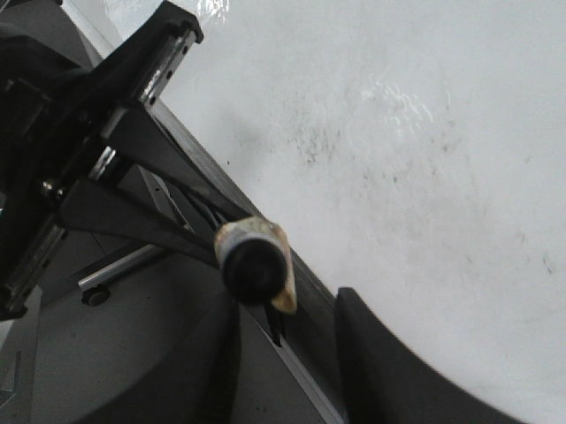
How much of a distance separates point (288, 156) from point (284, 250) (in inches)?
6.69

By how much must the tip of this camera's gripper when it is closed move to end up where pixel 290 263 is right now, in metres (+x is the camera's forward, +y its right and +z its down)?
(0.014, 0.001, -0.013)

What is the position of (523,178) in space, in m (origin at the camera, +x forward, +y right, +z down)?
(0.187, 0.102, -0.010)

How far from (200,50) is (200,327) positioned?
1.037 feet

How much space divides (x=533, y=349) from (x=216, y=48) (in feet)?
0.96

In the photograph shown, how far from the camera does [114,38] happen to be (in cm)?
47.9

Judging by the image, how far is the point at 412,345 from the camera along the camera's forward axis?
217 mm

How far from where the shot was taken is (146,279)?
1324 millimetres

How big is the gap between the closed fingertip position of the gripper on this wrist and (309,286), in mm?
144

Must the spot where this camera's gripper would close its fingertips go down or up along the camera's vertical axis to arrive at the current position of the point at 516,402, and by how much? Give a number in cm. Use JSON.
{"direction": "down", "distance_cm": 5.2}

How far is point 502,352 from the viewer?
0.617 ft

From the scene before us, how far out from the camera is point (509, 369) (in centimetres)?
18.6

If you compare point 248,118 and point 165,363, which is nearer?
point 165,363

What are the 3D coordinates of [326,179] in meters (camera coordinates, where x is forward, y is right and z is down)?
(0.260, 0.024, -0.014)

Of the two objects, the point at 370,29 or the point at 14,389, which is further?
the point at 14,389

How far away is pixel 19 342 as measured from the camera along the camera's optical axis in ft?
1.35

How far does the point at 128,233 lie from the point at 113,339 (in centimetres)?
118.6

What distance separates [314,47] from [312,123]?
48mm

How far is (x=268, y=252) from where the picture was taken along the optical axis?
0.11m

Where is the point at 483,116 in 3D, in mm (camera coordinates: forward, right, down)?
(201, 90, -40)

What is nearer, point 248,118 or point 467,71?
point 467,71

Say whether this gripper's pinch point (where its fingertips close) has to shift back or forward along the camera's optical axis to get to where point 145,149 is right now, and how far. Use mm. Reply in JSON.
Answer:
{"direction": "forward", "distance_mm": 62}

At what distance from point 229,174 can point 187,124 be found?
0.07 metres

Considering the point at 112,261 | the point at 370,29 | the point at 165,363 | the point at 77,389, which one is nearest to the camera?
the point at 165,363

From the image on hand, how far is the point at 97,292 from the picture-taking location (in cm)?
128.9

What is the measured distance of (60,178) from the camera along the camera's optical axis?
17.8cm

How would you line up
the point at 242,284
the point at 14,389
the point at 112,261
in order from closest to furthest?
the point at 242,284, the point at 14,389, the point at 112,261
